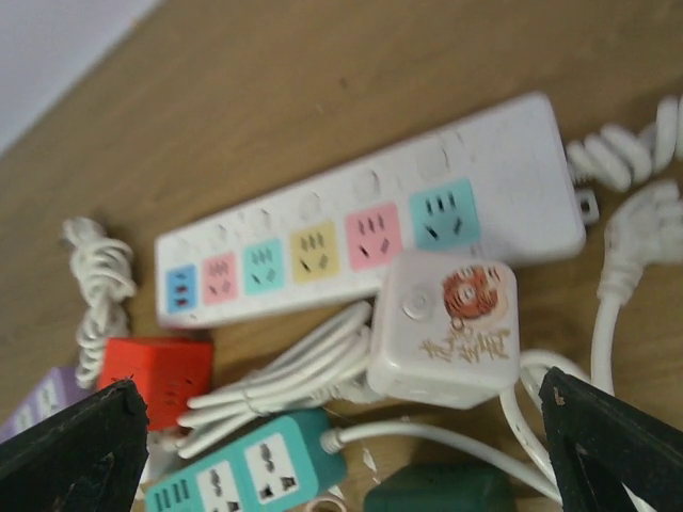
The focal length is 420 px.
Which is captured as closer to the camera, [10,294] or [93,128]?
[93,128]

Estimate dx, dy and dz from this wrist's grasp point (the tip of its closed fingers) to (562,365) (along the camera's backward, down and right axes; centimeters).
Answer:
(-8.7, 1.5, 9.7)

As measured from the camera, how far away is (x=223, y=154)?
1.185 feet

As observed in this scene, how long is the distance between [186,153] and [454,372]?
0.329m

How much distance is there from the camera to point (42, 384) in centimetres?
41.4

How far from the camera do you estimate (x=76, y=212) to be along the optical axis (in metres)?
0.484

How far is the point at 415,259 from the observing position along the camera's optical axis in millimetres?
184

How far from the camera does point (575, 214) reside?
0.186 m

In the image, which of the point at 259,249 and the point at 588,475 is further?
the point at 259,249

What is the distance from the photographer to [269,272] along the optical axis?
0.902 feet

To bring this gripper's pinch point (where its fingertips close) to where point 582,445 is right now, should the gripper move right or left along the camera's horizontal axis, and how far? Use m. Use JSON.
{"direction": "right", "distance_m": 0.046}

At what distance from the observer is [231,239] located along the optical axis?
29.8 centimetres

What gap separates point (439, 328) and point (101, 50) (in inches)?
23.26

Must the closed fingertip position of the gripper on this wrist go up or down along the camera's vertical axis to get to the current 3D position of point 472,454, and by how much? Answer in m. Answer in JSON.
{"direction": "down", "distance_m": 0.065}

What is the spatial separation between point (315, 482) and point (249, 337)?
119 millimetres

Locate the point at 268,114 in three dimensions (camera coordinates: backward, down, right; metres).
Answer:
(-0.339, -0.117, -0.061)

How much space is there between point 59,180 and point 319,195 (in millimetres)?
431

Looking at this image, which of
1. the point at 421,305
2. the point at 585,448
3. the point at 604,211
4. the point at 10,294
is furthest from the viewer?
the point at 10,294

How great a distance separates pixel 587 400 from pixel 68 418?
0.314 feet

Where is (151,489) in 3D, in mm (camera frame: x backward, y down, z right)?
(-305, 171, -142)

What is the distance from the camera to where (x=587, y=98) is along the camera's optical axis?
21.7 cm

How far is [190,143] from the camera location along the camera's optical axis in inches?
15.27

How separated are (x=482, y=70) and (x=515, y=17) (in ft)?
0.113

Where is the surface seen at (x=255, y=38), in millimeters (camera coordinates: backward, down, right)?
(-361, -191, -76)

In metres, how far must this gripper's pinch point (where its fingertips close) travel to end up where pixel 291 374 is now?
0.153

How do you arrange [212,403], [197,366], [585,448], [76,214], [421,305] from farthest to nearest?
1. [76,214]
2. [197,366]
3. [212,403]
4. [421,305]
5. [585,448]

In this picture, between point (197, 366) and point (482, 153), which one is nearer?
point (482, 153)
